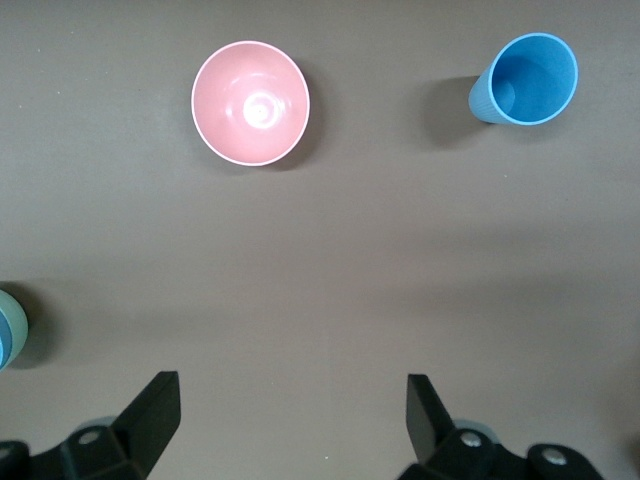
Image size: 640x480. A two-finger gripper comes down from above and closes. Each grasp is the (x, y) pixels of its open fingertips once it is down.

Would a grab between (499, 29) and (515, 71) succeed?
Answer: Yes

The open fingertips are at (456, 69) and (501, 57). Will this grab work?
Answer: No

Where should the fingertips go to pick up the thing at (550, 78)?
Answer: [[483, 59], [538, 127]]

